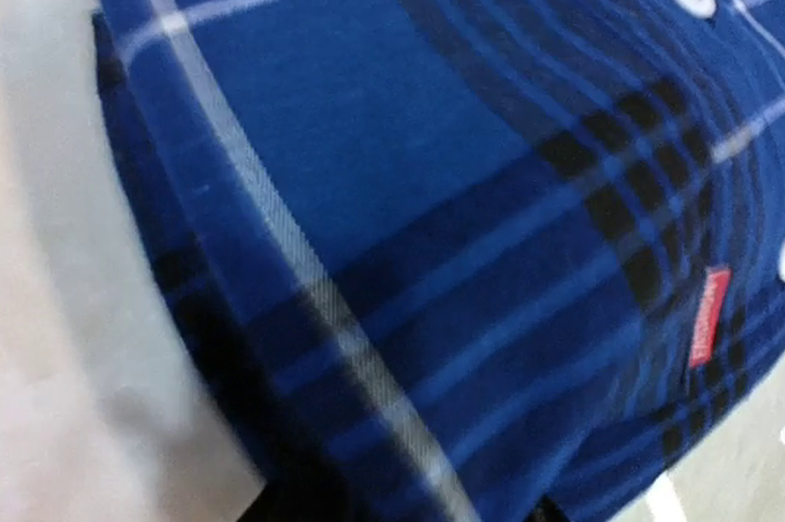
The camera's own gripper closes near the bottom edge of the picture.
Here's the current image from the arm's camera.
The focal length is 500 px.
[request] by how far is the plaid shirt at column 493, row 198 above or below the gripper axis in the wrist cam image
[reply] 0.049 m up
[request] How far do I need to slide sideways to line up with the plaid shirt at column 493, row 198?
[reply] 0.021 m right
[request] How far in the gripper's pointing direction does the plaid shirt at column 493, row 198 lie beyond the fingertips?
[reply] About 0.047 m
